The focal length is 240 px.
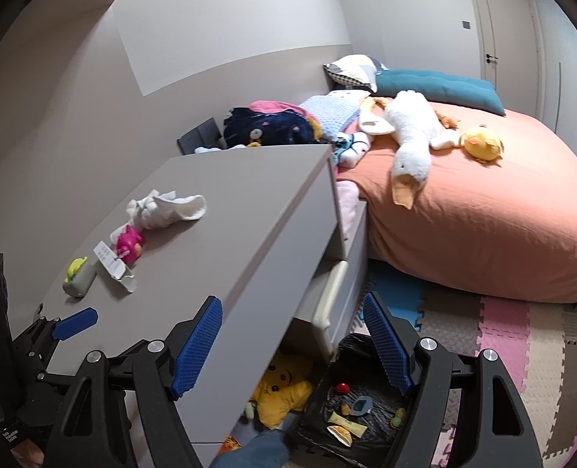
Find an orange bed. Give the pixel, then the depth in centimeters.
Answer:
[484, 217], 56.7 centimeters

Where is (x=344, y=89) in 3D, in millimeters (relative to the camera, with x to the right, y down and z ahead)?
(435, -1156, 1576)

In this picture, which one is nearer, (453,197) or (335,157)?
(453,197)

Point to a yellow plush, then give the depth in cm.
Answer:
[281, 389], 67.8 cm

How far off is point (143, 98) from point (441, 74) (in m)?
2.033

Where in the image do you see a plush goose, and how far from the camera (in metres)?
(411, 145), 0.704 metres

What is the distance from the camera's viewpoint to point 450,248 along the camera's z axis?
684 mm

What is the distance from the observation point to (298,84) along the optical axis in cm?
116.8

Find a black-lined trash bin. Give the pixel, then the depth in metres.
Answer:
(353, 412), 0.589 metres

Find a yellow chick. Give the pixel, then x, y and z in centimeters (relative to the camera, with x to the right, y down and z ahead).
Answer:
[482, 143], at (78.9, -37.9, 66.1)

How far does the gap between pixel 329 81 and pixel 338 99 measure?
0.747 m

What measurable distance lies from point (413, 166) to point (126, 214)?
2.586 ft

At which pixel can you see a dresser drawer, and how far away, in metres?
[330, 298], 0.531 metres

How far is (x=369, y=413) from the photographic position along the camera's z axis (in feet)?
1.905

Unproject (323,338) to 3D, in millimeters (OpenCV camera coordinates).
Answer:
(87, 261, 540)

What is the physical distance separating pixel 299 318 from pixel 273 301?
24.8cm

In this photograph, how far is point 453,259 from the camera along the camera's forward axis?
70.4 cm

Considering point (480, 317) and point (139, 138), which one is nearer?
point (139, 138)

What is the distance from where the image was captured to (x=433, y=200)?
65.0 centimetres

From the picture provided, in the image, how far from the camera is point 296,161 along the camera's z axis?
0.373 meters

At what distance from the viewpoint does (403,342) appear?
7.4 centimetres

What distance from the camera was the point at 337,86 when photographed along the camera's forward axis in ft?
5.285

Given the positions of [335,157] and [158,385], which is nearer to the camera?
[158,385]
